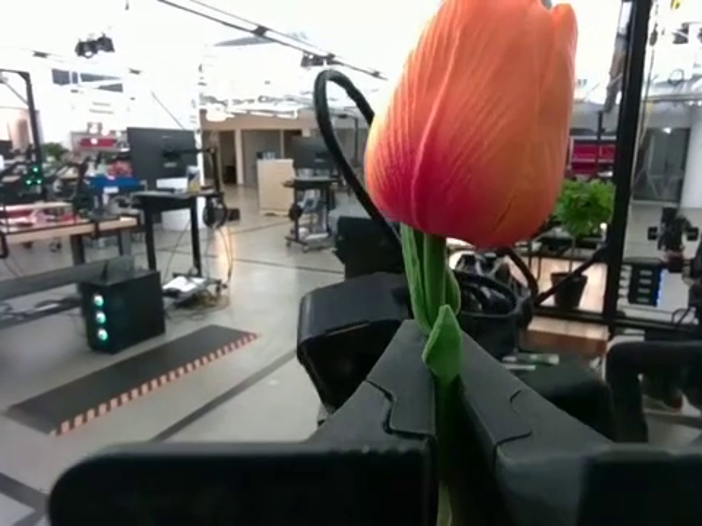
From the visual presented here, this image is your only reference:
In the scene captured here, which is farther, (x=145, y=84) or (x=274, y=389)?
(x=145, y=84)

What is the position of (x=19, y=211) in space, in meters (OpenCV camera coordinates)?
(-2.147, -0.338, 3.266)

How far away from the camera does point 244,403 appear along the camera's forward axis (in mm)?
2778

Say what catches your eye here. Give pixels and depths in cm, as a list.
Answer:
- table [574,339]: 129.7 cm
- orange tulip [478,119]: 7.8 cm

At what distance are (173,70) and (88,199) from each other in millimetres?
2528

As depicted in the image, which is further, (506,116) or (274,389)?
(274,389)

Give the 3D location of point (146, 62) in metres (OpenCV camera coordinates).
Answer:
(-2.203, -2.188, 5.347)

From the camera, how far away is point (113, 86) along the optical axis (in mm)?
5314

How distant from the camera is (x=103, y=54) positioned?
5.19 metres

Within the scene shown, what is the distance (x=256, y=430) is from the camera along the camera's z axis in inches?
99.63

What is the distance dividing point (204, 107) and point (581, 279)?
5.26 m

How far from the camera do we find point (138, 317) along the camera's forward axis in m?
3.62

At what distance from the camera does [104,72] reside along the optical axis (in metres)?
5.22

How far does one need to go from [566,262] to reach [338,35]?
162.71 inches

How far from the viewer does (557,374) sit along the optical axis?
184 millimetres

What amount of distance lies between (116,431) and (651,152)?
16.056 feet

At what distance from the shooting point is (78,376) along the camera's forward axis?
10.278 ft
